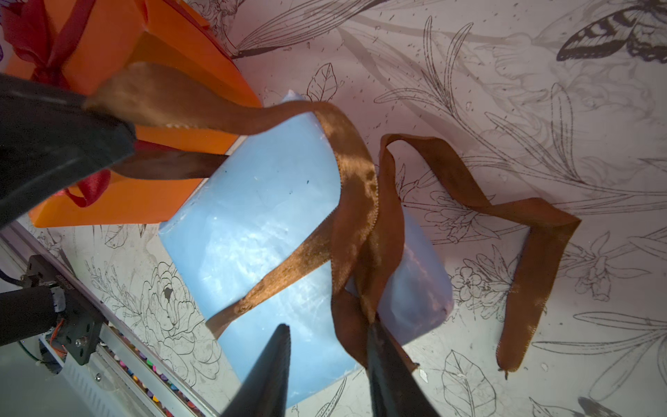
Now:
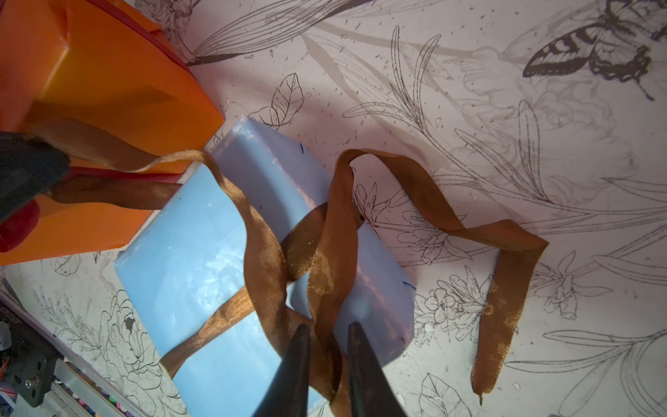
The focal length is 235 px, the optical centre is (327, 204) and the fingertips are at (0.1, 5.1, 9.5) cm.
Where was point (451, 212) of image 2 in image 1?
[480, 192]
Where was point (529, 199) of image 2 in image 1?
[561, 180]
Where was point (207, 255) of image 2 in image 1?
[253, 226]
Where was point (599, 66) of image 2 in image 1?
[637, 48]
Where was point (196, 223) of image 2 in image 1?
[242, 195]
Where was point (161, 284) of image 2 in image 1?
[206, 252]
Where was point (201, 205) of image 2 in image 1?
[247, 178]
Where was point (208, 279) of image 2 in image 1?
[253, 249]
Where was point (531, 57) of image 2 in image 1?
[566, 41]
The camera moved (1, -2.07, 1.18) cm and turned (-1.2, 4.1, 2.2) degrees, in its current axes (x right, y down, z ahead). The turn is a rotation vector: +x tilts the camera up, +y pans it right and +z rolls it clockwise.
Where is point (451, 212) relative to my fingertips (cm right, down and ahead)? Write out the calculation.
In image 1: (480, 192)
Lens distortion: small
With the camera's turn undone = (480, 192) rotated by (1.2, -4.1, -2.2) degrees = (457, 182)
Shift in y = 182 − 212 = -30 px
Pixels from centre = 182 − 204 = -22 px
Depth = (focal length × move down − pixels from centre × move ahead) / shift = (235 × (-2.07) − (-22) × 1.18) / (-30) = (-486.45 − (-25.96)) / (-30) = -460.49 / (-30) = 15.3 cm
Right of the camera = (x − centre x) × depth / focal length = (451 − 327) × 15.3 / 235 = 8.1 cm
Down from the camera = (y − centre y) × depth / focal length = (212 − 204) × 15.3 / 235 = 0.5 cm
Offset = (right, down, depth) − fingertips = (8.1, 0.5, 15.3) − (0.1, 5.1, 9.5) = (8.0, -4.6, 5.8) cm
Between the fingers? no
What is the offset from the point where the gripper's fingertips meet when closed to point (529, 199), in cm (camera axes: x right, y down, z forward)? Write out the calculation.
In image 1: (561, 180)
Lens distortion: small
With the camera's turn undone = (561, 180) rotated by (1.2, -4.1, -2.2) degrees = (529, 169)
Shift in y = 169 − 199 = -30 px
Pixels from centre = 169 − 204 = -35 px
Depth = (focal length × move down − pixels from centre × move ahead) / shift = (235 × (-2.07) − (-35) × 1.18) / (-30) = (-486.45 − (-41.3)) / (-30) = -445.15 / (-30) = 14.8 cm
Right of the camera = (x − centre x) × depth / focal length = (529 − 327) × 14.8 / 235 = 12.7 cm
Down from the camera = (y − centre y) × depth / focal length = (199 − 204) × 14.8 / 235 = -0.3 cm
Offset = (right, down, depth) − fingertips = (12.7, -0.3, 14.8) − (0.1, 5.1, 9.5) = (12.6, -5.4, 5.3) cm
Between the fingers? no
